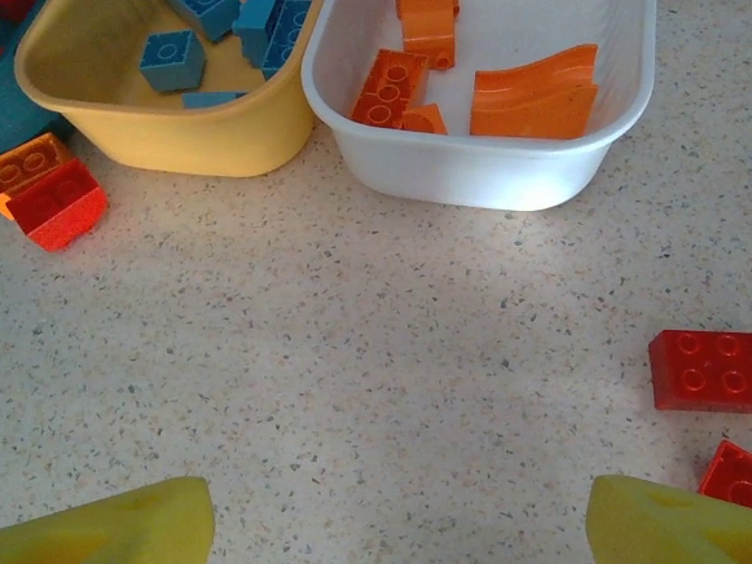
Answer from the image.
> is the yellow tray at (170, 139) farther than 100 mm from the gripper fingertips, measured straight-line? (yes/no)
Yes
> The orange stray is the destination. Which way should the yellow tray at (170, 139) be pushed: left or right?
Left
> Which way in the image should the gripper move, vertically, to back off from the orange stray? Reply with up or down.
Down
